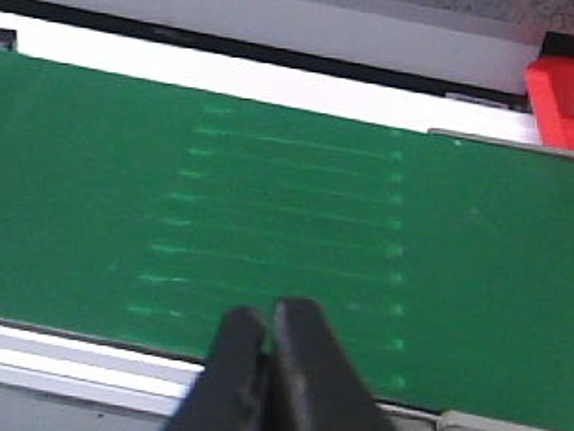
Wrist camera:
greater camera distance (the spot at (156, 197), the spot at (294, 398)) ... spot at (156, 197)
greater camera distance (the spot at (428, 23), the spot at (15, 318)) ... spot at (428, 23)
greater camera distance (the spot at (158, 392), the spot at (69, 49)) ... spot at (69, 49)
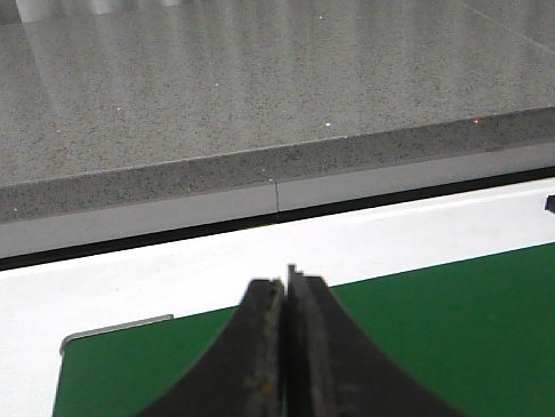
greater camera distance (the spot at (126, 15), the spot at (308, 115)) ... spot at (126, 15)
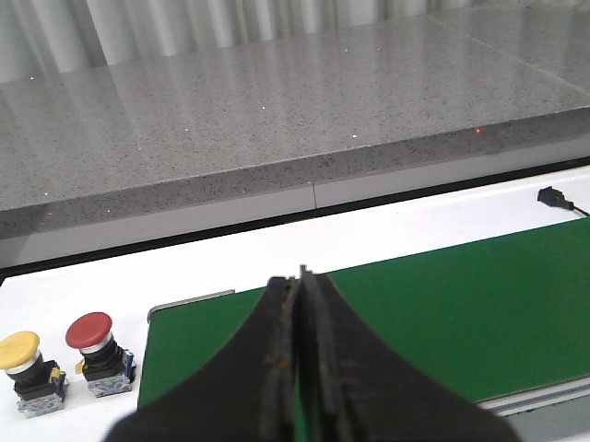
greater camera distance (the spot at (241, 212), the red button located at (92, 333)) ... spot at (241, 212)
